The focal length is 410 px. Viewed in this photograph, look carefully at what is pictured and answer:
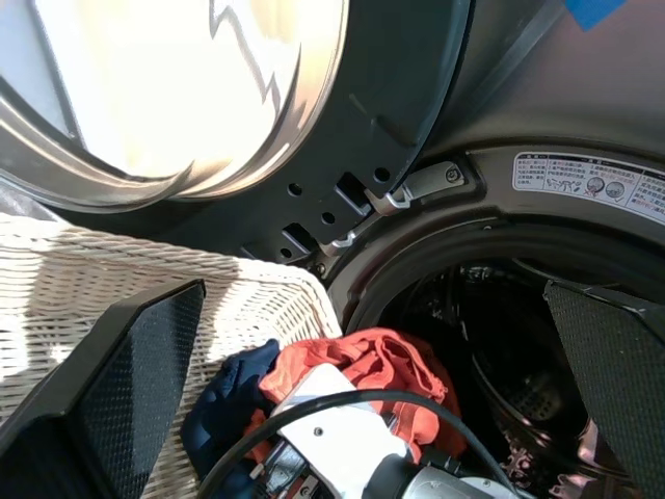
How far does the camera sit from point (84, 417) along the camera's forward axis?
2.42 inches

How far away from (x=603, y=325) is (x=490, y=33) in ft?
0.64

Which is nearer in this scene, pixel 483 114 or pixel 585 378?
pixel 585 378

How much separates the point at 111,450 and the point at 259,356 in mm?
271

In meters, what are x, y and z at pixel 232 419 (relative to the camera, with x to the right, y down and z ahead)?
(-0.071, 0.122, 0.298)

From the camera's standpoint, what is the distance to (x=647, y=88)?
0.669ft

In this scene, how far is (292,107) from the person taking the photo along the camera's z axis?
9.16 inches

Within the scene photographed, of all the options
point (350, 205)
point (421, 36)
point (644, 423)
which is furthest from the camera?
point (350, 205)

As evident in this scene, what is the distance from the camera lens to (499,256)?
276mm

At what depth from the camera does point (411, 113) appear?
0.23m

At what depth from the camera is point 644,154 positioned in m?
0.21

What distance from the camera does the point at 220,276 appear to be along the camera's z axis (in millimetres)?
287

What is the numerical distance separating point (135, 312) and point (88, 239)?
165 mm

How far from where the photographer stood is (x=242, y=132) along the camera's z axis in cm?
25.0

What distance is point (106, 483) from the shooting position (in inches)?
2.65

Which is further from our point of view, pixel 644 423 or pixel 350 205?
pixel 350 205

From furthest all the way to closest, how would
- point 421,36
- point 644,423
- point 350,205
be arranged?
point 350,205
point 421,36
point 644,423

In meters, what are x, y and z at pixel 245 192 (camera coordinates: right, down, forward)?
(-0.060, -0.044, 0.293)

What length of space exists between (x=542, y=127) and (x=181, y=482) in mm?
319

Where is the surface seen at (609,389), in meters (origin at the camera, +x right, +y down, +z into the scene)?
(0.058, 0.028, 0.084)

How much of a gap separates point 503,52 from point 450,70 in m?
0.04

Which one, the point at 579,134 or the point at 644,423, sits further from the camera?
the point at 579,134
